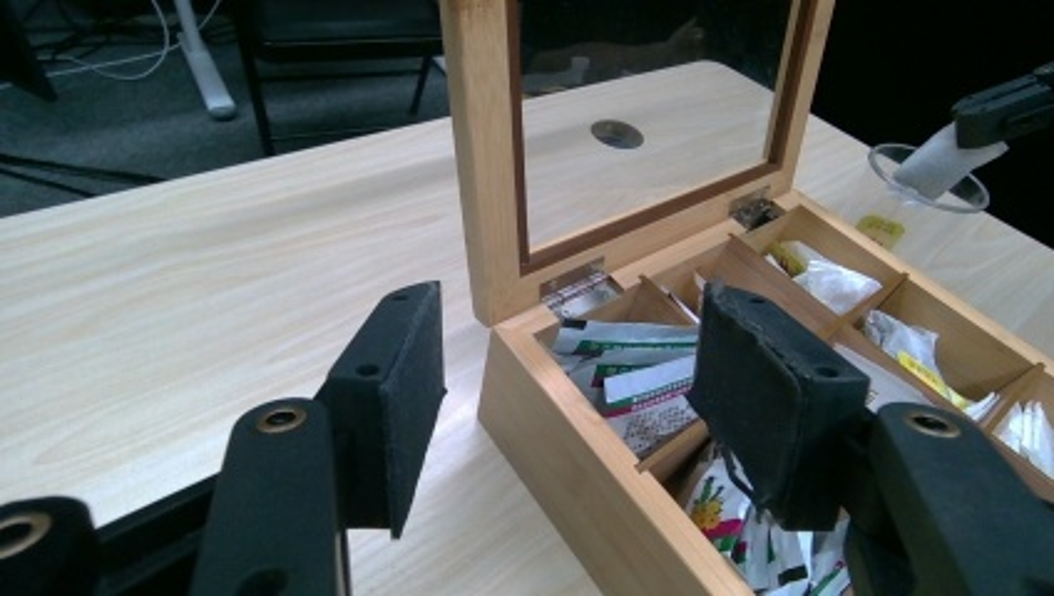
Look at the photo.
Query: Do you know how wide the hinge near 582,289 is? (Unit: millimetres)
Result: 20 millimetres
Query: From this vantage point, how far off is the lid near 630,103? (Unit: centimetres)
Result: 23.3 centimetres
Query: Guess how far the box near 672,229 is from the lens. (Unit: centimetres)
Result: 27.4 centimetres
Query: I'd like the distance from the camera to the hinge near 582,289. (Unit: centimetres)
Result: 24.6 centimetres
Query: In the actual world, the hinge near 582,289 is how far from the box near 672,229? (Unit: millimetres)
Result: 63 millimetres
